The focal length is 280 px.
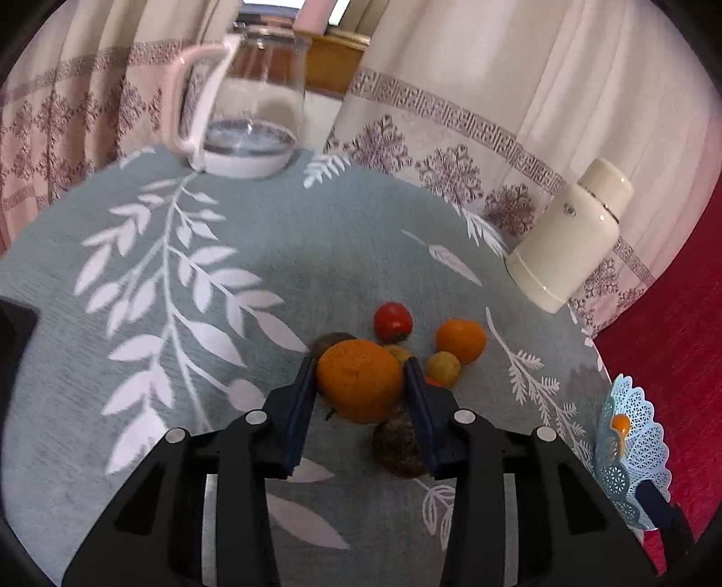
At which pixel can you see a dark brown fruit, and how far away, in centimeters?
[399, 444], 13.0 centimeters

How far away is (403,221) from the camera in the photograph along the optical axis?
34.2 cm

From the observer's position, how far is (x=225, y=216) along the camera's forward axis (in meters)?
0.230

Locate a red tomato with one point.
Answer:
[392,318]

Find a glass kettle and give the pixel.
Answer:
(252, 113)

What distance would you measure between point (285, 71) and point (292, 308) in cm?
27.8

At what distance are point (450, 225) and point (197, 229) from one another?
0.347m

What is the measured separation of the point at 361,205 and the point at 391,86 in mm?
249

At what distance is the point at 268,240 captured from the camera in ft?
0.750

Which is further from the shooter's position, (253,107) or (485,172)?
(485,172)

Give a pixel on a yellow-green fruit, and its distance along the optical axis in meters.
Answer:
(443, 366), 0.179 meters

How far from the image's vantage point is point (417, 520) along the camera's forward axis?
0.114m

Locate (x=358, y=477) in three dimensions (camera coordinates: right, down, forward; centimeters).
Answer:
(0.0, 9.8, 12.6)

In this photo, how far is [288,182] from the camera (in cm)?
31.7

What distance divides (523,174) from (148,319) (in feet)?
2.189

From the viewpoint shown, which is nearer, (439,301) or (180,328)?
(180,328)

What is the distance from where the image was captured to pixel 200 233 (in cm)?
20.2

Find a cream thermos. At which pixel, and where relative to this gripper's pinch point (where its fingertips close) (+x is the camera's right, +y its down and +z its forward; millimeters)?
(568, 244), offset (292, -106, 168)

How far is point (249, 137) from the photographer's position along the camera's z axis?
292 mm

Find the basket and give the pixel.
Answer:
(629, 393)

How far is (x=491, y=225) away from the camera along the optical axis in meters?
0.476

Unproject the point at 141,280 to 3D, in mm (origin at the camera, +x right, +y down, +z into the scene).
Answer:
(-151, -10, 151)
